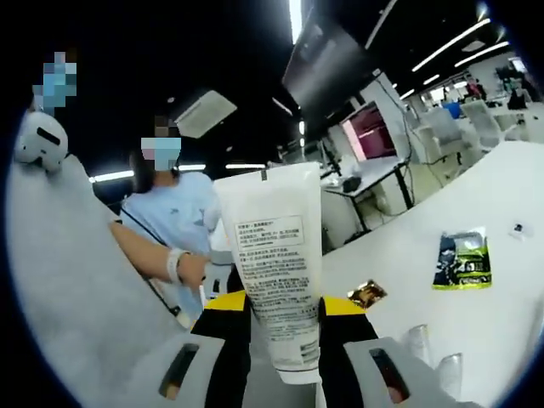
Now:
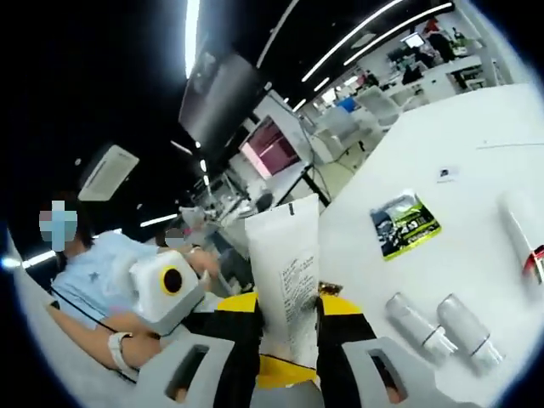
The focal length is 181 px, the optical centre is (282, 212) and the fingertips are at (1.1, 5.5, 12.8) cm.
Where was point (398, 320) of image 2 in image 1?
[412, 348]
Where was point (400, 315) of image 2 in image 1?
[416, 346]
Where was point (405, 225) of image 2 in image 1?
[464, 263]
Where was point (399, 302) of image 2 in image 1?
[421, 333]
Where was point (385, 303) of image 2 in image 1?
[410, 328]
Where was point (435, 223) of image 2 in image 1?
[489, 276]
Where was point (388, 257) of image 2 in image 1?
[436, 287]
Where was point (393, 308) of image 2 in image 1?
[414, 337]
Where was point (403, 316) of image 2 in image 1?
[418, 348]
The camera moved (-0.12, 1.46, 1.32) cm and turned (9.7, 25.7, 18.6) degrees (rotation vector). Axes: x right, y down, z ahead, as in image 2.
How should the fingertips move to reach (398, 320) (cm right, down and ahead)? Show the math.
In image 1: (412, 348)
Lens distortion: too large to triangulate
Estimated depth ≈ 15.3 cm
Right of the camera ≈ 13.7 cm
Down from the camera ≈ 12.7 cm
From the fingertips = (right, down, depth) − fingertips = (13.7, 12.7, 15.3) − (1.1, 5.5, 12.8) = (12.6, 7.2, 2.5) cm
Would closing now pinch that exact spot? no
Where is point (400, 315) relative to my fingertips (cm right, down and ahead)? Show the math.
In image 1: (416, 346)
Lens distortion: too large to triangulate
Estimated depth ≈ 15.0 cm
Right of the camera ≈ 13.6 cm
Down from the camera ≈ 11.9 cm
From the fingertips = (right, down, depth) − fingertips = (13.6, 11.9, 15.0) − (1.1, 5.5, 12.8) = (12.5, 6.4, 2.2) cm
Would closing now pinch that exact spot? no
